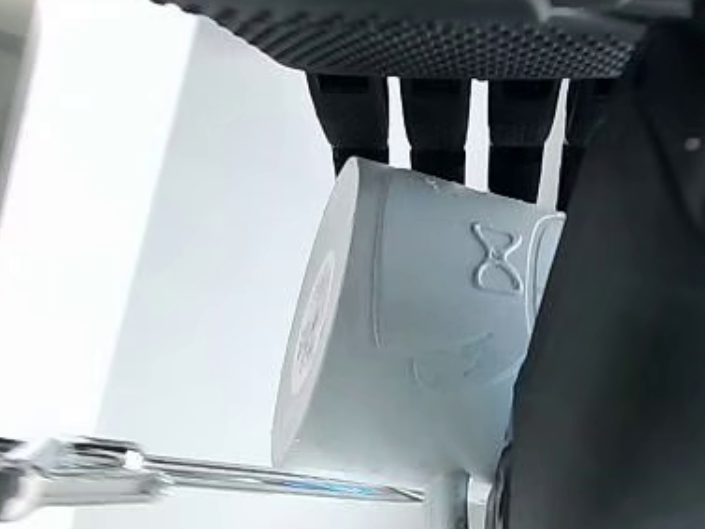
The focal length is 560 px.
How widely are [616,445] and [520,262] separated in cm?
5.9

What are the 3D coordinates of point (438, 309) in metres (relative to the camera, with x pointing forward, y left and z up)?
(0.098, -0.015, -0.008)

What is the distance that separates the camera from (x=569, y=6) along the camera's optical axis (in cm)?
4.6

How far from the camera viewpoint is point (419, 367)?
9.7cm

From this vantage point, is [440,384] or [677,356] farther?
[440,384]

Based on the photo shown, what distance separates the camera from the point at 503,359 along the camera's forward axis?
0.315 feet

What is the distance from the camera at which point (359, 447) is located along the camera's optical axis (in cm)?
10.2

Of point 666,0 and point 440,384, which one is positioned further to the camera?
point 440,384

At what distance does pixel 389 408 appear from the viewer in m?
0.099

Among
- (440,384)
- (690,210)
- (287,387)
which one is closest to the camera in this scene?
(690,210)

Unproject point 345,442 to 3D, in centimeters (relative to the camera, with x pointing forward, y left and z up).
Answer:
(10.3, 0.1, -3.2)

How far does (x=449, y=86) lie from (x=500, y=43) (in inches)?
2.08

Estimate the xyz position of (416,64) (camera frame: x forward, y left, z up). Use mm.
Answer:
(85, -10, 31)

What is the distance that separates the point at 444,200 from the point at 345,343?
3.4 centimetres

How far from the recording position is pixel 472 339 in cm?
9.7

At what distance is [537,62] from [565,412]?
5.2 centimetres

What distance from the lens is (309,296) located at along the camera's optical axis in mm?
129

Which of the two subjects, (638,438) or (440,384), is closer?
(638,438)

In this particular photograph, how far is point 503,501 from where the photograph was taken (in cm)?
6.8

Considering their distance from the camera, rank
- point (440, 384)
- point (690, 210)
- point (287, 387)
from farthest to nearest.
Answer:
point (287, 387)
point (440, 384)
point (690, 210)

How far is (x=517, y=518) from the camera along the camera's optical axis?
0.201ft

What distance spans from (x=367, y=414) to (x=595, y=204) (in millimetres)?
65

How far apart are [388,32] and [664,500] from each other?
62 mm
